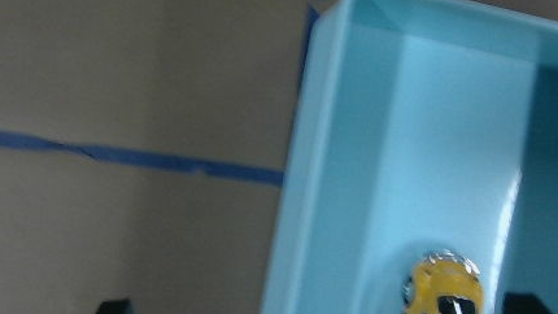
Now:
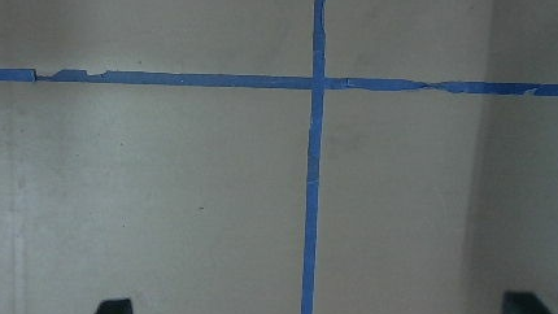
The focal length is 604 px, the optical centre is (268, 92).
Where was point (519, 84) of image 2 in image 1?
[187, 159]
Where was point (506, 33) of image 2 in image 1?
[173, 88]
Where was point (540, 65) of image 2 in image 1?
[215, 135]
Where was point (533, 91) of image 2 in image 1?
[206, 169]
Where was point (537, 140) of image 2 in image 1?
[206, 233]
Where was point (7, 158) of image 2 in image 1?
out of view
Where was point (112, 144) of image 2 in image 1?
out of view
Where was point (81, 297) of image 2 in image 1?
out of view
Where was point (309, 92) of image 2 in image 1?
out of view
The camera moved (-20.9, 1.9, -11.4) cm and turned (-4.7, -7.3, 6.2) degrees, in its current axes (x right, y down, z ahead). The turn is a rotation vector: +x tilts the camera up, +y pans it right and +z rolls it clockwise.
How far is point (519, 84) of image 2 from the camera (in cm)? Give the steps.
In image 1: (187, 159)
Lens distortion: small
With the camera's turn undone = (187, 159) rotated by (4.7, 7.3, -6.2) degrees = (270, 113)
Parallax in x = 270 - 519 = -249 px
Pixels from centre = 270 - 268 = 2 px
Depth = (focal length × move right - pixels from centre × move ahead) / parallax = (604 × (-20.9) - 2 × (-11.4)) / (-249) = (-12623.6 - (-22.8)) / (-249) = -12600.8 / (-249) = 50.6 cm
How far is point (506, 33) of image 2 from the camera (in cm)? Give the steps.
In image 1: (173, 88)
Lens distortion: small
With the camera's turn undone = (173, 88) rotated by (4.7, 7.3, -6.2) degrees = (248, 45)
Parallax in x = 248 - 506 = -258 px
Pixels from centre = 248 - 268 = -20 px
Depth = (focal length × move right - pixels from centre × move ahead) / parallax = (604 × (-20.9) - (-20) × (-11.4)) / (-258) = (-12623.6 - 228) / (-258) = -12851.6 / (-258) = 49.8 cm
